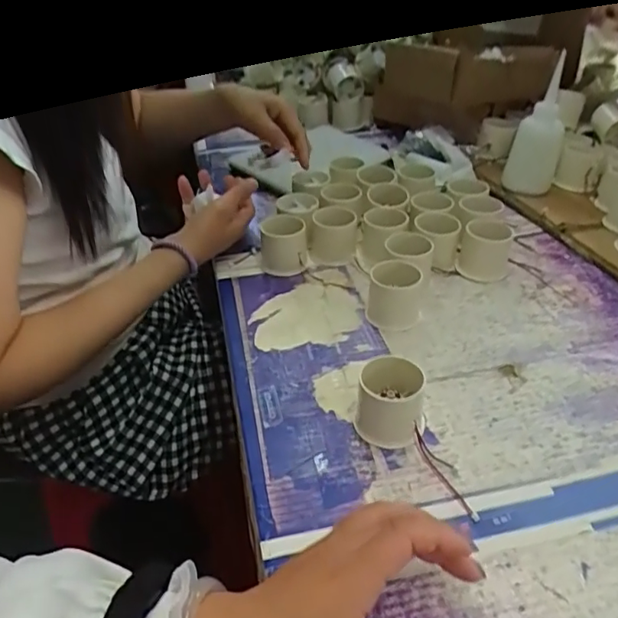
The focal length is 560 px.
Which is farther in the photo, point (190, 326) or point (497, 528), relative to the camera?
point (190, 326)

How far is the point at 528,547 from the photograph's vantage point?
1.205 feet

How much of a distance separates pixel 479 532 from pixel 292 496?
0.130m

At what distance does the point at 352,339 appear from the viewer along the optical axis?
0.551 metres

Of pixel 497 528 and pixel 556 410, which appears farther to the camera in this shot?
pixel 556 410

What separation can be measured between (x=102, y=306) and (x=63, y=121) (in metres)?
0.180

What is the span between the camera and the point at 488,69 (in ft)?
2.638

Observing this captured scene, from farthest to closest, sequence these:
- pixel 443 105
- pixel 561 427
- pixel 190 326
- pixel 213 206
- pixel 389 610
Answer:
pixel 443 105
pixel 190 326
pixel 213 206
pixel 561 427
pixel 389 610

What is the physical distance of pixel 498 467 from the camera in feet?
1.375

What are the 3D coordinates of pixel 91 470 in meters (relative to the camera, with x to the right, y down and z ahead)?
(-0.246, 0.183, 0.633)

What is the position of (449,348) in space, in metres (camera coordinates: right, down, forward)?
(0.131, 0.037, 0.522)

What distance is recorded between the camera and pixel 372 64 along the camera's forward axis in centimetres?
94.7

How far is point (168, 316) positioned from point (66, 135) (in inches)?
9.87

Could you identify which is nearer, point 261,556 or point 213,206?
point 261,556

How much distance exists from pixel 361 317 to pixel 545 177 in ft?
1.236

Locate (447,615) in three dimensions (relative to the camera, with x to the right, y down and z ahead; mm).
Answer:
(83, 183, 335)

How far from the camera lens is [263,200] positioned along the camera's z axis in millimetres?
752

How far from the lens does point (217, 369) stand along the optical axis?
68.0 cm

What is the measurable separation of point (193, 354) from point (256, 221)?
17.8cm

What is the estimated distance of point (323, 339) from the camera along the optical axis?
1.790 ft

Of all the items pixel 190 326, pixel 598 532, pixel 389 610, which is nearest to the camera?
pixel 389 610

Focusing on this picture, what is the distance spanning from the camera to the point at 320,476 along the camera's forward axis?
16.29 inches

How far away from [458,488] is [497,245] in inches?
12.10
